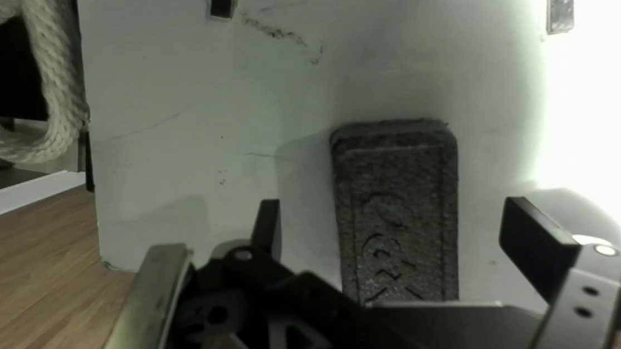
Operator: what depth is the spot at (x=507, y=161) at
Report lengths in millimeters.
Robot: approx. 189 mm
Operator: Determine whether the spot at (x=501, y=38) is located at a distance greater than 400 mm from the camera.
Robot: no
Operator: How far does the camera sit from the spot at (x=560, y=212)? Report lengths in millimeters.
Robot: approx. 191 mm
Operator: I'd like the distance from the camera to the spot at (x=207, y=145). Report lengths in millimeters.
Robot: approx. 207 mm
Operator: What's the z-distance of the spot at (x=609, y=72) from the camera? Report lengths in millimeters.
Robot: approx. 174 mm
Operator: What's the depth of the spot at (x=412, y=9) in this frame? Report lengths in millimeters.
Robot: approx. 180 mm
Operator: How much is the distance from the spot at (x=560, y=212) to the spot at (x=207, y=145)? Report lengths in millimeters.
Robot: approx. 175 mm
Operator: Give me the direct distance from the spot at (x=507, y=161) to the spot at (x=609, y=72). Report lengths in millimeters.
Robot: approx. 56 mm
